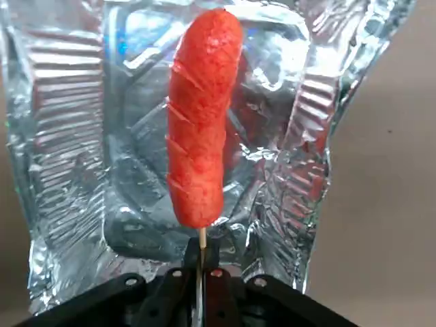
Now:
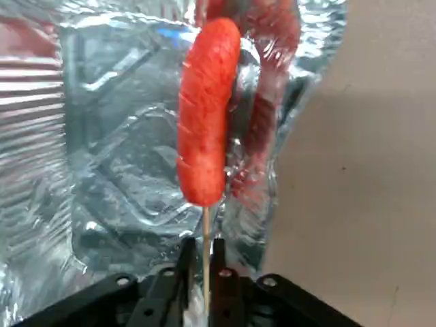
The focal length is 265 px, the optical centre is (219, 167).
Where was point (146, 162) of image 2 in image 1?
hidden
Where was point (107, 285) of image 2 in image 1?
on the gripper
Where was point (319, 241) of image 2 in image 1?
[368, 214]
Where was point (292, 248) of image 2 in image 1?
[339, 224]
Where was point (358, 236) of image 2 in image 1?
[411, 206]
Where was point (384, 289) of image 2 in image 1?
out of view
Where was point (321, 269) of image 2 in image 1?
[372, 245]
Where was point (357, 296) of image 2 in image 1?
[415, 272]
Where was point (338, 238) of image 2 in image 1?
[389, 209]
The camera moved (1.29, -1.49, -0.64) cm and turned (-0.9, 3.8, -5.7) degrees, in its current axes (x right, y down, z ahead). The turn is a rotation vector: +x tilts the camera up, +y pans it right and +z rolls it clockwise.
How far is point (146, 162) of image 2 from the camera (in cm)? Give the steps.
In image 1: hidden, so can't triangulate
Estimated depth ≈ 16.7 cm
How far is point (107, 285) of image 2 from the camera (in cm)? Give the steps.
In image 1: it moves with the camera, so can't triangulate
Estimated depth ≈ 10.1 cm
